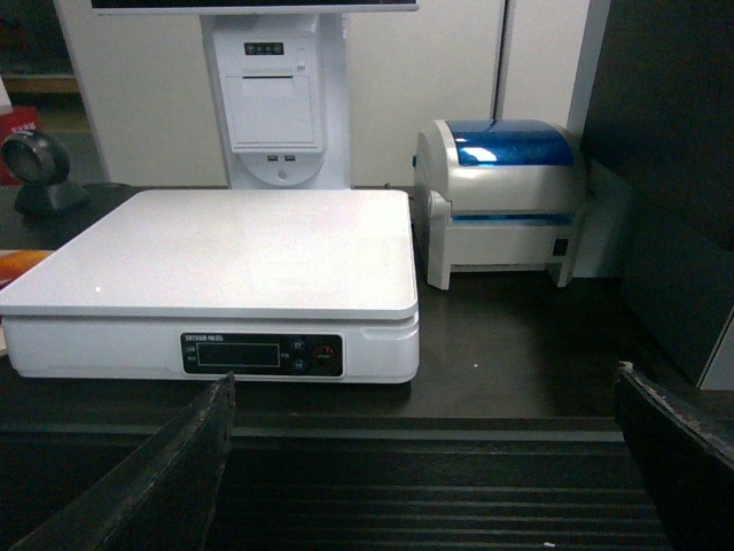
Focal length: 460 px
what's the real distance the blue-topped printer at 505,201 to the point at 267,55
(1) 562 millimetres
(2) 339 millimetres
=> (2) 339 millimetres
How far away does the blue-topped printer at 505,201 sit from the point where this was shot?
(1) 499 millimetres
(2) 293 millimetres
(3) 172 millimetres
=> (1) 499 millimetres
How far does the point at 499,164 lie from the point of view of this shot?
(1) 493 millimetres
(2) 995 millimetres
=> (1) 493 millimetres
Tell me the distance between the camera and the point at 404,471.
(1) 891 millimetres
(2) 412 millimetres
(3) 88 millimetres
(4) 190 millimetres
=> (2) 412 millimetres
